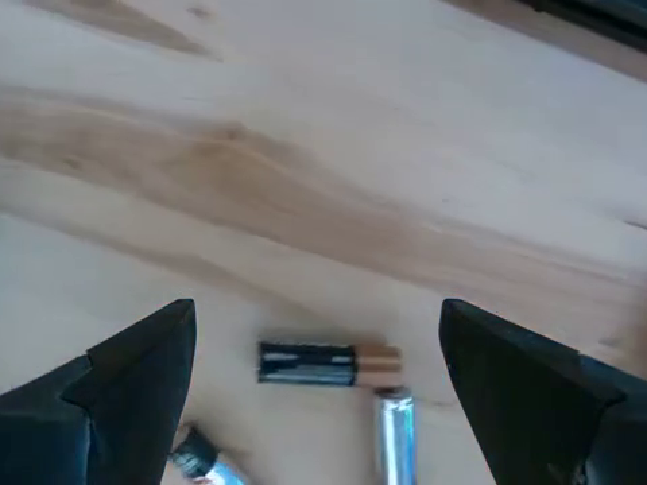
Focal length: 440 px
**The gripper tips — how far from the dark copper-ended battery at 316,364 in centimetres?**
4.3

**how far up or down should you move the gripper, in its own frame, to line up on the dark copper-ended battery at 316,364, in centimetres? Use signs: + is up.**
-3.3

